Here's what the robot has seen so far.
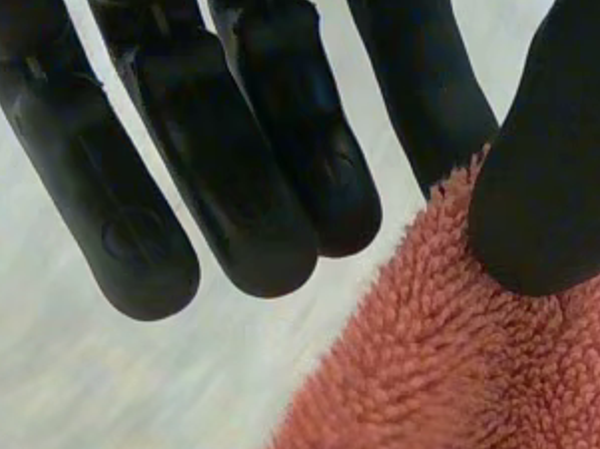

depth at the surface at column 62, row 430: 54.3 cm.
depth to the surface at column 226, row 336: 57.0 cm.
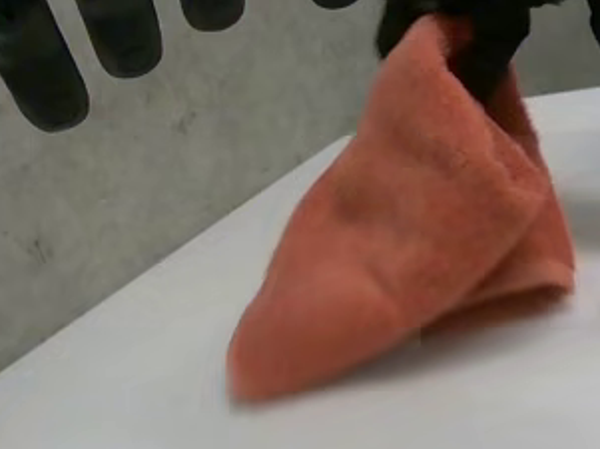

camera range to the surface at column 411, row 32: 45.3 cm.
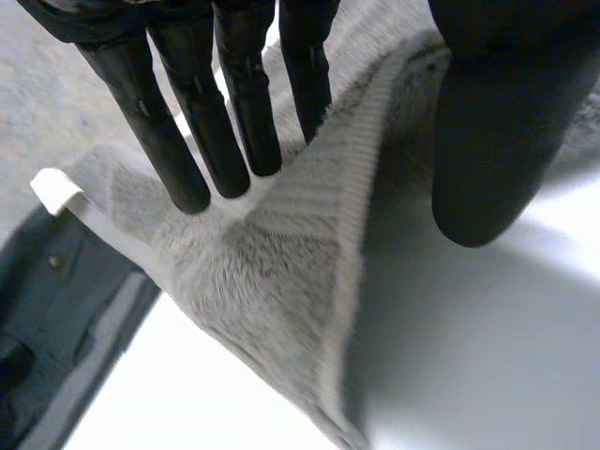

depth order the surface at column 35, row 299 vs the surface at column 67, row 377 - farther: The surface at column 35, row 299.
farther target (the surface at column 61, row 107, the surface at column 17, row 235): The surface at column 61, row 107.
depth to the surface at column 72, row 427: 22.0 cm.
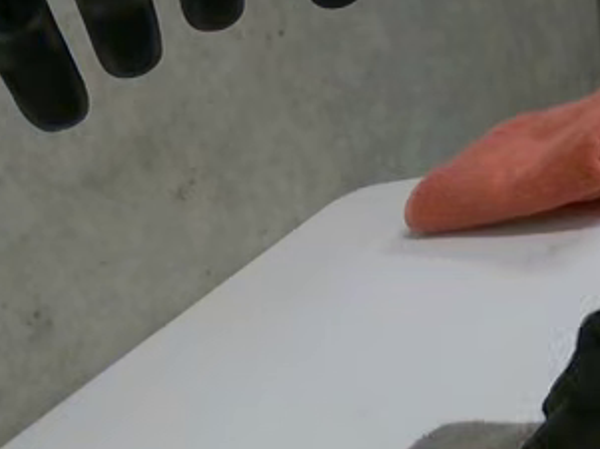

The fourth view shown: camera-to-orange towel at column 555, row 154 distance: 58.8 cm.
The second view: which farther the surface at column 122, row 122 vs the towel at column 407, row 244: The surface at column 122, row 122.
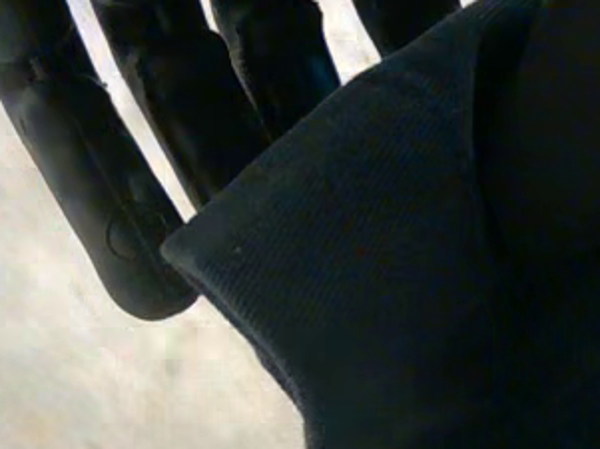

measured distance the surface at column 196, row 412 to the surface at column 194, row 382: 2.9 cm.
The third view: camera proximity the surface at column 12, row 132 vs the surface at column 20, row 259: The surface at column 20, row 259.
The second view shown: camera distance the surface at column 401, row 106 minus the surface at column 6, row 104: -26.9 cm.
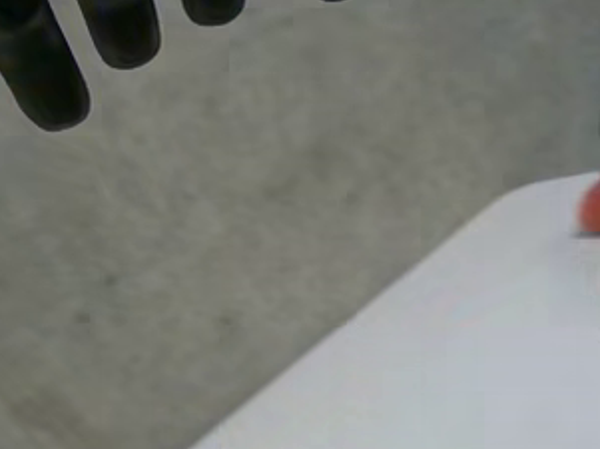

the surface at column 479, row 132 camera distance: 97.3 cm.
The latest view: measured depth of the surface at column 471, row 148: 96.0 cm.
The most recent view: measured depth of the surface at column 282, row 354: 77.5 cm.
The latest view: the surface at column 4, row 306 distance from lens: 63.5 cm.
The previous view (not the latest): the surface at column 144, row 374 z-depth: 73.3 cm.
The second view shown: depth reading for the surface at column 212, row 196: 85.7 cm.
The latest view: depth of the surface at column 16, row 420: 62.9 cm.
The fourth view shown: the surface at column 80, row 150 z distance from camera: 75.2 cm.
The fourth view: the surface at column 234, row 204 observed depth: 87.8 cm.
